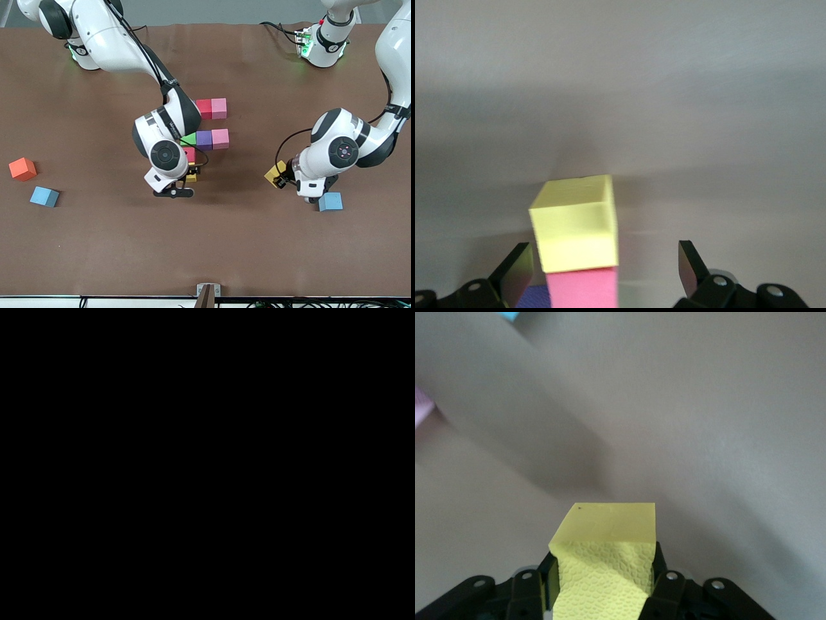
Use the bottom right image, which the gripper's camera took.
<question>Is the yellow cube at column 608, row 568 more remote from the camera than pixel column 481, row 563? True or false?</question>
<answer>false</answer>
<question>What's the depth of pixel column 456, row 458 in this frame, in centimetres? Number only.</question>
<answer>26.5</answer>
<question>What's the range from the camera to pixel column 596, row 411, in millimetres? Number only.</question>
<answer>249</answer>
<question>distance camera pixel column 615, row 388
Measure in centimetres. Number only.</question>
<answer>24.2</answer>
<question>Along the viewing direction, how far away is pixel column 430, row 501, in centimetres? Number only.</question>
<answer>28.1</answer>
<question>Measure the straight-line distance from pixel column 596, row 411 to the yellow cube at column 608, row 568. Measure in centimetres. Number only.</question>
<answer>15.9</answer>
